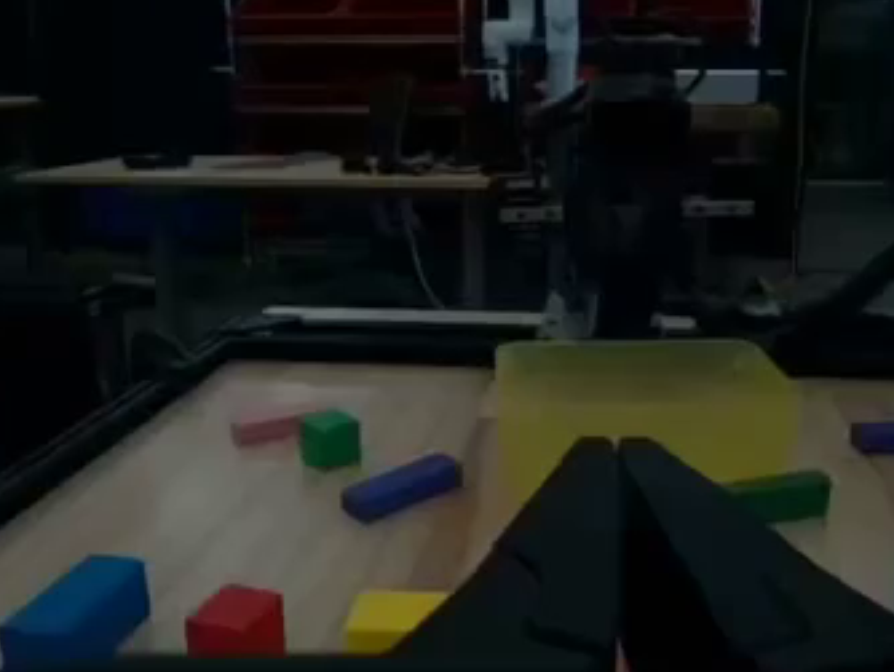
What horizontal-and-vertical displacement aligns the gripper with the red cube located at (234, 630)?
=> In the wrist camera view, aligning the jaws with the red cube located at (234, 630) takes a move of 14.4 cm to the left and 18.8 cm down.
What horizontal-and-vertical displacement aligns the gripper with the yellow block located at (389, 611)?
=> In the wrist camera view, aligning the jaws with the yellow block located at (389, 611) takes a move of 7.9 cm to the left and 18.5 cm down.
What horizontal-and-vertical displacement aligns the gripper with the blue block located at (78, 619)?
=> In the wrist camera view, aligning the jaws with the blue block located at (78, 619) takes a move of 21.5 cm to the left and 19.0 cm down.
How far must I push the gripper forward so the fingertips line up with the yellow block located at (389, 611)?
=> Depth-wise, along the approach, the yellow block located at (389, 611) lies in front of the fingers by 21.5 cm.
Along the line the hand is pointing, how far ahead of the fingertips does the blue block located at (78, 619) lie?
=> For the fingertips to be even with the blue block located at (78, 619), the arm must advance 21.3 cm.
Question for the scene: gripper goes 29 cm ahead in its facing direction — is the red cube located at (234, 630) still beyond it? Write 1 for yes and 0 for no.
=> 0
